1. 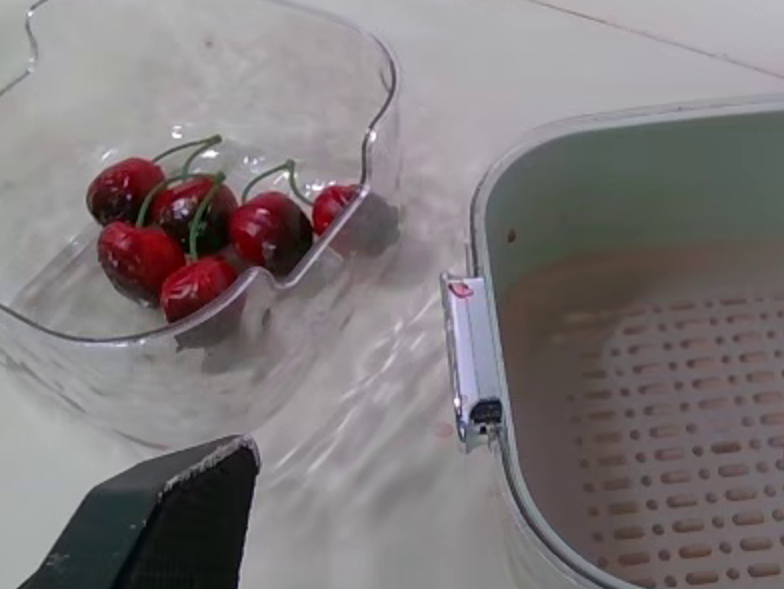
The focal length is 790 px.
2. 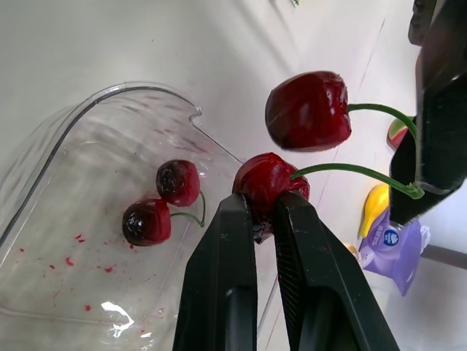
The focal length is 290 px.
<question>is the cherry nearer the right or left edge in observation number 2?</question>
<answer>left</answer>
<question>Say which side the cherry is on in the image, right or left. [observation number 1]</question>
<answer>left</answer>
